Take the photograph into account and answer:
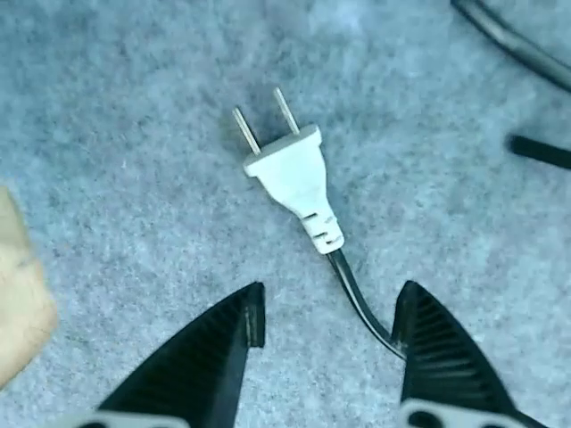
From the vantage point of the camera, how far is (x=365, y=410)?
0.18m

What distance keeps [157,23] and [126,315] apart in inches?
4.33

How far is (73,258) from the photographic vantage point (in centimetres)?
15.2

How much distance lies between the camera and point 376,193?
0.465ft

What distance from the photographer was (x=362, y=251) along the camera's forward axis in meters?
0.15

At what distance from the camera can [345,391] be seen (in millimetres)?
180

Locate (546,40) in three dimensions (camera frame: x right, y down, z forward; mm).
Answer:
(76, -53, 122)

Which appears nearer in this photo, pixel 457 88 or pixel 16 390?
pixel 457 88

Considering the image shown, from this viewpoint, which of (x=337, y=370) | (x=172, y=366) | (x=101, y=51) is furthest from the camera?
(x=337, y=370)

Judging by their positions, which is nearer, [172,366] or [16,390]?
[172,366]

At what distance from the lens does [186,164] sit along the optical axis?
0.14m

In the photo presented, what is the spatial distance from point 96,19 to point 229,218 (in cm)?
7.4

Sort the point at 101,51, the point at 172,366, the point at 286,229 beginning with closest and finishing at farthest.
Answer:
the point at 172,366
the point at 101,51
the point at 286,229

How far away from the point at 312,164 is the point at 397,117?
0.03 m

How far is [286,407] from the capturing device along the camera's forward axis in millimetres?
184

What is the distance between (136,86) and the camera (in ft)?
0.42

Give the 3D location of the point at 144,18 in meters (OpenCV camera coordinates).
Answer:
(-0.045, -0.058, 0.119)

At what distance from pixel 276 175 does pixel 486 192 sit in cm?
7.4

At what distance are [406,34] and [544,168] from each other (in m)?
0.07

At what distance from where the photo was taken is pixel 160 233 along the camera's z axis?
14.8cm

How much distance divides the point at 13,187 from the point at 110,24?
0.221 feet

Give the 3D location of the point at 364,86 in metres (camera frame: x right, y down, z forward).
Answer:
(0.022, -0.041, 0.127)

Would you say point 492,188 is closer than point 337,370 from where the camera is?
Yes
